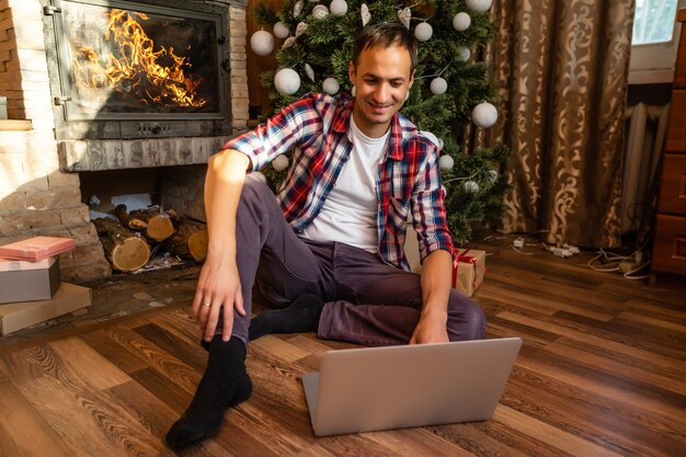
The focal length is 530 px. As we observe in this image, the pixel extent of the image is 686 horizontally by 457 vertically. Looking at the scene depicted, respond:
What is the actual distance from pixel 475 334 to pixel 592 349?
428mm

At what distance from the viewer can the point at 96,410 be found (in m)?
1.10

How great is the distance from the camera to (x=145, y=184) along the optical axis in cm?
275

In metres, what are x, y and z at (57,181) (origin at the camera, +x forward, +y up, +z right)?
(1.98, 0.18, -1.07)

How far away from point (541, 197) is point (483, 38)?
863mm

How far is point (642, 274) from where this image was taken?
2146 millimetres

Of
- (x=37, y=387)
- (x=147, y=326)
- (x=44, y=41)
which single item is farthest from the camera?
(x=44, y=41)

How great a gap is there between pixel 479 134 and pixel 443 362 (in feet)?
6.71

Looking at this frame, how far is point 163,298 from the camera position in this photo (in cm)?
186

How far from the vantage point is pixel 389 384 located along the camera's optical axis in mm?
941

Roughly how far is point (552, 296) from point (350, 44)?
122cm

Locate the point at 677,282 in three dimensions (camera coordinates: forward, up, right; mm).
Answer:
(1954, -198, 1233)

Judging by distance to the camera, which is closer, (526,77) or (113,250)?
(113,250)

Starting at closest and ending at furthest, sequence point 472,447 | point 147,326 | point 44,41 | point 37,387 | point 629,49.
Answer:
point 472,447
point 37,387
point 147,326
point 44,41
point 629,49

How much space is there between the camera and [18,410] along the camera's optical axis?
43.2 inches

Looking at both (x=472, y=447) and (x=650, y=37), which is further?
(x=650, y=37)

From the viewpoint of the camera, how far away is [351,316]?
4.64 feet

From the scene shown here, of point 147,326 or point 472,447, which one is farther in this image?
point 147,326

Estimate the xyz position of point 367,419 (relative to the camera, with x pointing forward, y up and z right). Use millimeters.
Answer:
(1008, -362, 47)

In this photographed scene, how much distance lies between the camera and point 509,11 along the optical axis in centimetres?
261

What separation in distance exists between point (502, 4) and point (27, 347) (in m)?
2.47

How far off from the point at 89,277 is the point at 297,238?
1.16 meters

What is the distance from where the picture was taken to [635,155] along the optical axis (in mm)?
2418
